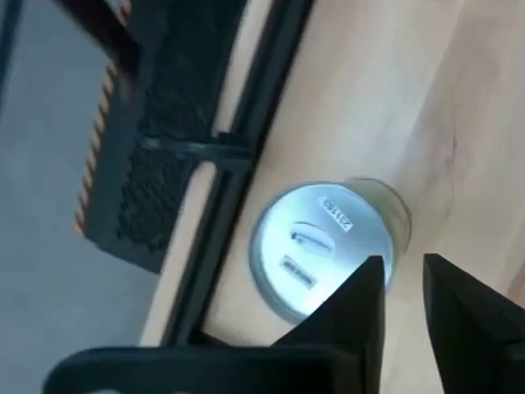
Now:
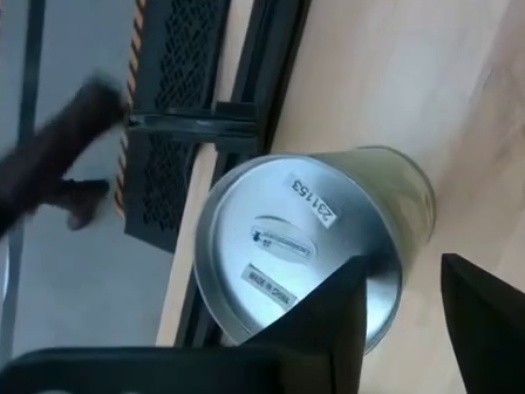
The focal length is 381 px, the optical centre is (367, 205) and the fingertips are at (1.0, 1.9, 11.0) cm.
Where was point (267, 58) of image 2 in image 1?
[259, 100]
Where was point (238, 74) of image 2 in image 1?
[237, 109]
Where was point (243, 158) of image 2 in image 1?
[235, 175]
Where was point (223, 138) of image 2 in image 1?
[222, 159]
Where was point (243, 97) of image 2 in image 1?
[238, 130]
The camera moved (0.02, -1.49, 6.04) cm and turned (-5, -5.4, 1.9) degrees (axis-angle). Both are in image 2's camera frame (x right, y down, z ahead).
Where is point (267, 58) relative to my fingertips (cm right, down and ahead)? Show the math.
Match in image 1: (259, 100)
Lens distortion: small
With the camera's turn undone = (259, 100) rotated by (5, 5.4, -1.9) degrees = (291, 69)
Disparity in x = 291 - 267 = 24 px
Pixels from centre = 291 - 367 = -76 px
Depth = (focal length * move right - pixels from centre * move ahead) / disparity = (381 * 0.02 - (-76) * 6.04) / 24 = (7.62 - (-459.04)) / 24 = 466.66 / 24 = 19.4 cm
Right of the camera = (x - centre x) * depth / focal length = (267 - 367) * 19.4 / 381 = -5.1 cm
Down from the camera = (y - centre y) * depth / focal length = (58 - 205) * 19.4 / 381 = -7.5 cm
Offset = (right, down, depth) - fingertips = (-5.1, -7.5, 19.4) - (1.0, 1.9, 11.0) = (-6.1, -9.4, 8.4) cm
Is that point where the fingertips would close? no
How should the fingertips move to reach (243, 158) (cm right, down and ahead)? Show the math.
Match in image 1: (235, 175)
Lens distortion: small
With the camera's turn undone = (235, 175) rotated by (5, 5.4, -1.9) degrees = (272, 146)
Disparity in x = 272 - 243 = 29 px
Pixels from centre = 272 - 367 = -95 px
Depth = (focal length * move right - pixels from centre * move ahead) / disparity = (381 * 0.02 - (-95) * 6.04) / 29 = (7.62 - (-573.8)) / 29 = 581.42 / 29 = 20.0 cm
Right of the camera = (x - centre x) * depth / focal length = (243 - 367) * 20.0 / 381 = -6.5 cm
Down from the camera = (y - centre y) * depth / focal length = (158 - 205) * 20.0 / 381 = -2.5 cm
Offset = (right, down, depth) - fingertips = (-6.5, -2.5, 20.0) - (1.0, 1.9, 11.0) = (-7.5, -4.4, 9.0) cm
Is that point where the fingertips would close? no
